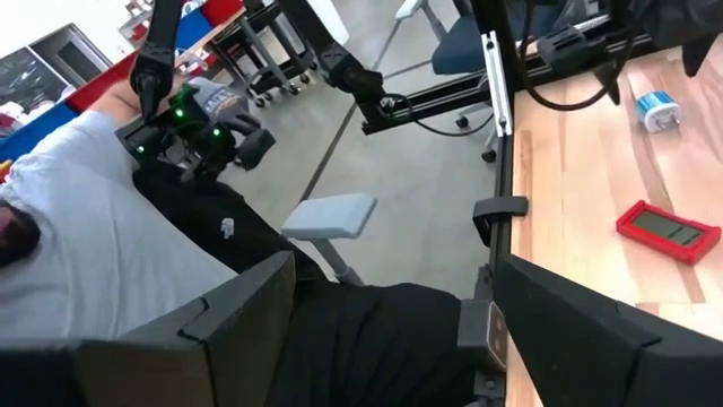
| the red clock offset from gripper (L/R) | 26 centimeters to the right. |
